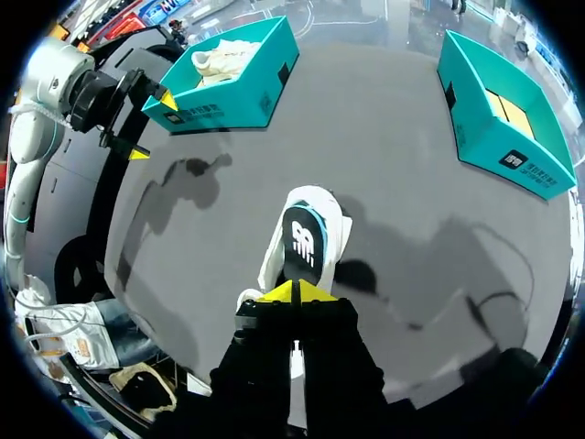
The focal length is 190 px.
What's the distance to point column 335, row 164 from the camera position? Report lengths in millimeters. I'd say 321 millimeters.
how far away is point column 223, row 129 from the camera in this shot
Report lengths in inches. Roughly 16.4 inches.
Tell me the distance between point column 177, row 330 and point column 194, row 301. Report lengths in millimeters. About 114 millimeters, straight-line.
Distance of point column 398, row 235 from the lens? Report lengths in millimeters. Roughly 270 millimeters.
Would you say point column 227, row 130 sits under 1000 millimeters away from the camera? yes
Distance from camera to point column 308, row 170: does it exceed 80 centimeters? no
